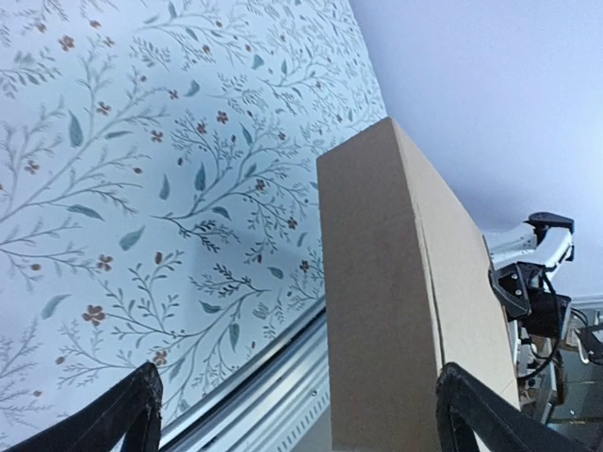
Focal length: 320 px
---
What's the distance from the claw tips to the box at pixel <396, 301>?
~70 millimetres
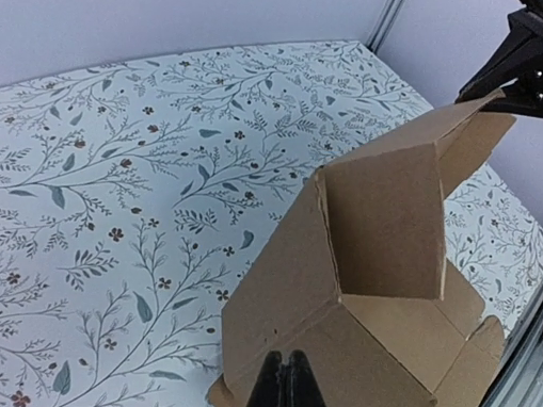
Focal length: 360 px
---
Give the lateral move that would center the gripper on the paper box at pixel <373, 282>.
right 41 millimetres
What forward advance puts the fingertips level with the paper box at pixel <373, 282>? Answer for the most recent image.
~64 millimetres
